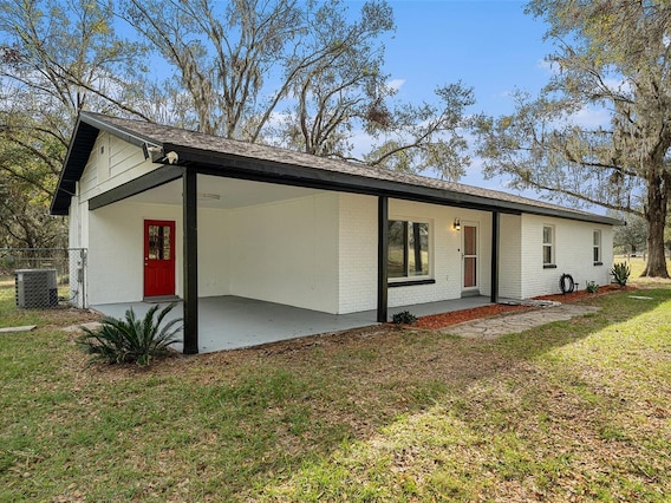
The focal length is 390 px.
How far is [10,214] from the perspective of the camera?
65.4 ft

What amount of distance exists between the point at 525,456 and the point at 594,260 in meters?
13.8

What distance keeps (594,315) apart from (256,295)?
25.0 ft

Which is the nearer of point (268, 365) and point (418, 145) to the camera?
point (268, 365)

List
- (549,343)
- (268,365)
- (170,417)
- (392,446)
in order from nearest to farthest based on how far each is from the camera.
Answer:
(392,446) < (170,417) < (268,365) < (549,343)

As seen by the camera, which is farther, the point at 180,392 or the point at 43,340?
the point at 43,340

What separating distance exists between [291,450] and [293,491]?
465mm

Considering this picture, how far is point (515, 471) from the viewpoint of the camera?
8.35 feet

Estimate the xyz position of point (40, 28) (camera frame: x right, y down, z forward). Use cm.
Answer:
(-1011, -764, 1368)

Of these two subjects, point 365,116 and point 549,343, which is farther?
point 365,116

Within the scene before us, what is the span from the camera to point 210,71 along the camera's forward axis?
54.3 ft

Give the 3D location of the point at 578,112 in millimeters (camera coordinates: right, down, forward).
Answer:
(10028, -5736, 16071)

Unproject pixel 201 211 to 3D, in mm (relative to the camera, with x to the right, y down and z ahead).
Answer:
(-3592, -1061, 10606)

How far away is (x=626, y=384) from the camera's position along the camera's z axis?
4.08 m

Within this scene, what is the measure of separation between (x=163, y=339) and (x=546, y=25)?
11.3 m

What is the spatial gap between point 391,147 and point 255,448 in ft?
59.6

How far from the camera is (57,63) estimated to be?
1427 centimetres

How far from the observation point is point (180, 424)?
323 centimetres

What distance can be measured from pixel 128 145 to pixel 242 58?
11868 mm

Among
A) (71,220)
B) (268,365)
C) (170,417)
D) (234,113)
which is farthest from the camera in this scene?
(234,113)

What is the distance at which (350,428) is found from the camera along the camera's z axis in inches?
124

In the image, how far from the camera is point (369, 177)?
6401 mm

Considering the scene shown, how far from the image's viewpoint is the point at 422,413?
3.38 meters
